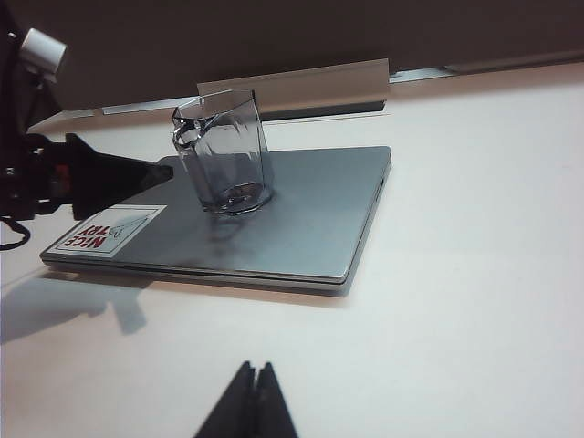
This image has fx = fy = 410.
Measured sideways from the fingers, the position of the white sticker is 20.0 cm to the left.
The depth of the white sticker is 43.1 cm.
